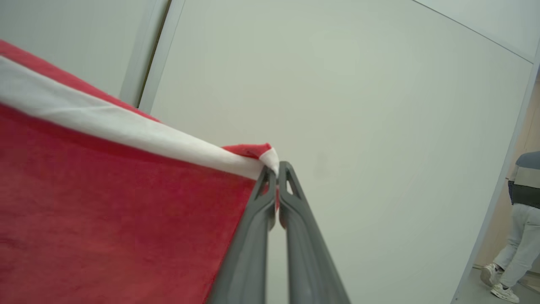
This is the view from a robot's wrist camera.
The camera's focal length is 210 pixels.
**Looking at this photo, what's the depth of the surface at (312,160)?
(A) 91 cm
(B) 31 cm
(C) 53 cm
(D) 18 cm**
C

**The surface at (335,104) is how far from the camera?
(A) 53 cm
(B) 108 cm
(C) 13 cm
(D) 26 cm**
A

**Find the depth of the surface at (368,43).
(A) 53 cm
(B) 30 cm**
A

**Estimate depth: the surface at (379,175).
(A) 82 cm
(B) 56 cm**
B

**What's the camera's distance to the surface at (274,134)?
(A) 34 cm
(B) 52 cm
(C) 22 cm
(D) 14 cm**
B

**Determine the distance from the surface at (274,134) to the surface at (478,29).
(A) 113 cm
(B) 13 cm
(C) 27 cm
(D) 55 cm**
D

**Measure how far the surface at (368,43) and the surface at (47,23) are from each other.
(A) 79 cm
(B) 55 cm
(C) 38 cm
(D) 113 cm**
A

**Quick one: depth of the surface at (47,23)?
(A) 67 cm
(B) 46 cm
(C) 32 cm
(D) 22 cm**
B

